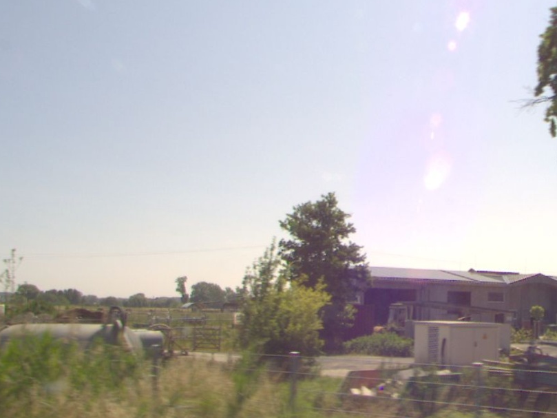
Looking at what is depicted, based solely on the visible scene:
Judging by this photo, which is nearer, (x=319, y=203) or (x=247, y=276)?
(x=247, y=276)

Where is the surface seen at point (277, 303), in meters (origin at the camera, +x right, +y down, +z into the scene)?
(0.03, 3.34, 25.09)

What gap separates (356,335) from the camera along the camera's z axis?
42.0m

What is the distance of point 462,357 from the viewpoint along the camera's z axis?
25.8 m

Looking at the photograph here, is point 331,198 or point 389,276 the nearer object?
point 331,198

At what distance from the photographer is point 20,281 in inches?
808

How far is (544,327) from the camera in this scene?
58.5m

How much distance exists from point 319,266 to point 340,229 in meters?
2.61

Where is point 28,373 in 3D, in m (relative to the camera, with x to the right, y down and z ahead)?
(-2.72, 1.78, 7.95)

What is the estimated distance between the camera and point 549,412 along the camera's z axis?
517 inches

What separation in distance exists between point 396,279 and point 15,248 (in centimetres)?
4900

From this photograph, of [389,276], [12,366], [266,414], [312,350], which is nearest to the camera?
[12,366]

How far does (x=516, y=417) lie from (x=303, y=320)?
35.9ft

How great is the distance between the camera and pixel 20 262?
20.1m

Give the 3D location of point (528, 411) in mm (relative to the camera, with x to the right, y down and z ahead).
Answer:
(5361, 4172, 13607)

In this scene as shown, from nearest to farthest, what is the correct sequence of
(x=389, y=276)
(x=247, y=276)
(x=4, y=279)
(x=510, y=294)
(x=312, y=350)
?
1. (x=4, y=279)
2. (x=312, y=350)
3. (x=247, y=276)
4. (x=389, y=276)
5. (x=510, y=294)

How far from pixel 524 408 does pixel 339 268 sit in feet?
84.6

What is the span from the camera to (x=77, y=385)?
7013 mm

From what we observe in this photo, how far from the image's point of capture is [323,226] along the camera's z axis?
40109mm

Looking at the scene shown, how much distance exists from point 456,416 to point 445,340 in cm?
1229

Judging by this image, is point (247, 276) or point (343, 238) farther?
point (343, 238)

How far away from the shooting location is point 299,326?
23.0 metres

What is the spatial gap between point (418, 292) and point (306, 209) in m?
30.3
